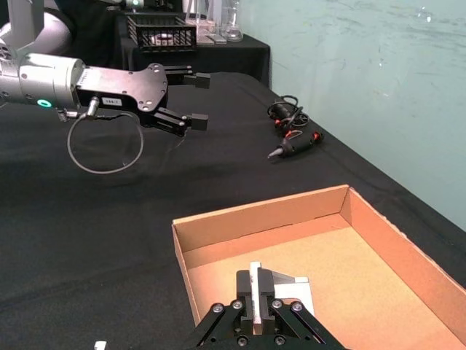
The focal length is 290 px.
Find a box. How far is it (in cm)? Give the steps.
Position in the image: (382, 297)
Endpoints: (180, 267), (439, 267)
Size in the image = 439 - 180 = 259 px
True size ~ 21.7 cm
Distance from the camera = focal length * true size / size in the image = 290 * 21.7 / 259 = 24.3 cm
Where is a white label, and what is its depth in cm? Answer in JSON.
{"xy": [107, 101], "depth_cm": 32.4}
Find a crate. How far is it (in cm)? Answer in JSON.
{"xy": [157, 32], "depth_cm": 101.8}
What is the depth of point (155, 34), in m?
1.021
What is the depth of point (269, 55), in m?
1.246
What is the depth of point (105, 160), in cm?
40.7
